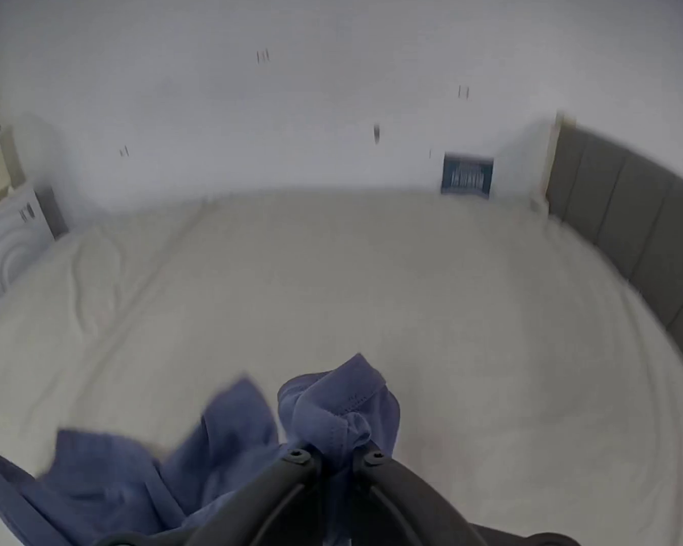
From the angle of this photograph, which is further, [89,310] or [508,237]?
[508,237]

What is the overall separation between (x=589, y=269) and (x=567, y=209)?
281mm

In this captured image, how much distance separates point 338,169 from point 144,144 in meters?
0.768

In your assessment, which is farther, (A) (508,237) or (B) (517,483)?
(A) (508,237)

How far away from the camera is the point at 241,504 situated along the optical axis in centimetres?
5.7

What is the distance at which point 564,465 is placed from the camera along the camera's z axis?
209mm

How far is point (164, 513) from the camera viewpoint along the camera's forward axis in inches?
7.41

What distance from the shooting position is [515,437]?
0.823ft

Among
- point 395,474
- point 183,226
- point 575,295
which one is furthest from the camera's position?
point 183,226

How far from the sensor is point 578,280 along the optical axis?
457mm

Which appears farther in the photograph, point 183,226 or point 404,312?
point 183,226

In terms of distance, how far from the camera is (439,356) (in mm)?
354

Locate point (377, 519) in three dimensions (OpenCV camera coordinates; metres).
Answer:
(0.011, 0.069, 0.060)

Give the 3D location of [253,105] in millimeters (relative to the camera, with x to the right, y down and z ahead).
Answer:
(-280, -562, 836)

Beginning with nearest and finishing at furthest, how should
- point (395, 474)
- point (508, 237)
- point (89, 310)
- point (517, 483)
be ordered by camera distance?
point (395, 474) < point (517, 483) < point (89, 310) < point (508, 237)

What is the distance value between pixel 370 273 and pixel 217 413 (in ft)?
1.112

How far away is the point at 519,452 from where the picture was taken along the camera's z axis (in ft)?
0.774

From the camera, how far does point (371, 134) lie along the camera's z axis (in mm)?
876

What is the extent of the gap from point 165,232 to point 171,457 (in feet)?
2.236

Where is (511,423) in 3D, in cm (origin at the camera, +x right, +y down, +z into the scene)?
(20.0, 16.6, 26.5)

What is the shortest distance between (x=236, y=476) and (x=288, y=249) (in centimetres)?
44.8

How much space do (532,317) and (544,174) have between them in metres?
0.704

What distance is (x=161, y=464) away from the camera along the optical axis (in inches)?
9.32
